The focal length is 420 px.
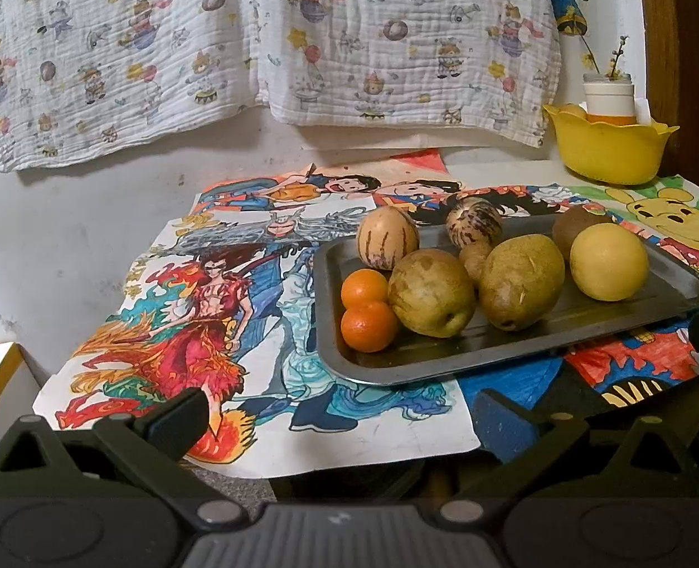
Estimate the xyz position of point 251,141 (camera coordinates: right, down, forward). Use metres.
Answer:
(-0.150, -0.221, 0.600)

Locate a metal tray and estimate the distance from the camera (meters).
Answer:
(632, 317), 0.222 meters

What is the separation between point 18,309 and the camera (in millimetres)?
696

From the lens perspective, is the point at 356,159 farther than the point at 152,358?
Yes

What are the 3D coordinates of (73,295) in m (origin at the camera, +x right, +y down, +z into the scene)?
(-0.551, 0.021, 0.694)

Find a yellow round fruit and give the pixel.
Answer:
[608,262]

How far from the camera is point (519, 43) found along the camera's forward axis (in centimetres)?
51.7

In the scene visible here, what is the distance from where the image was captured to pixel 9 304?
0.688 meters

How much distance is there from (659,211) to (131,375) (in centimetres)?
59.5

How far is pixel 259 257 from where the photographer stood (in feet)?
1.208

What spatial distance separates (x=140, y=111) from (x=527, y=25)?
609 mm

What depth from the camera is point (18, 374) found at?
71.9cm

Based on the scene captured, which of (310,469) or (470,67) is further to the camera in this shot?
(470,67)

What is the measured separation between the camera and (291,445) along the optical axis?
186 millimetres

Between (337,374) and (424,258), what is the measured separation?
3.29 inches

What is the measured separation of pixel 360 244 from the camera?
0.335 metres

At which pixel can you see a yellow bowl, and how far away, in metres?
[610, 146], 0.459 metres

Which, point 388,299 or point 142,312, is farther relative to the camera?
point 142,312

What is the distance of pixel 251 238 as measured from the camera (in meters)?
0.423

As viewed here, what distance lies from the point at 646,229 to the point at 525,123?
30.6cm
